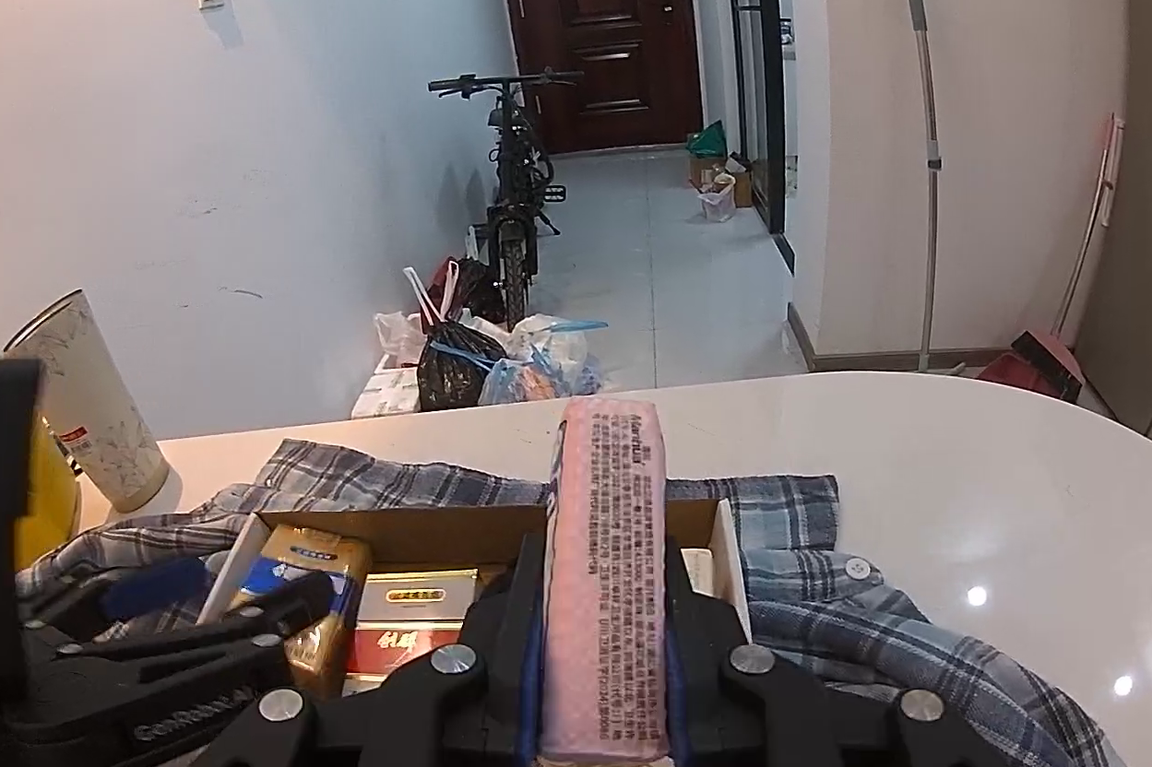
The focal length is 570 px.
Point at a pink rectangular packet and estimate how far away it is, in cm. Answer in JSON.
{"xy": [606, 512], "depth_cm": 10.4}
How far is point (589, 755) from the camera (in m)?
0.075
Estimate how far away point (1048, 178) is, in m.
1.030
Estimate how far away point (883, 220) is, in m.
1.188
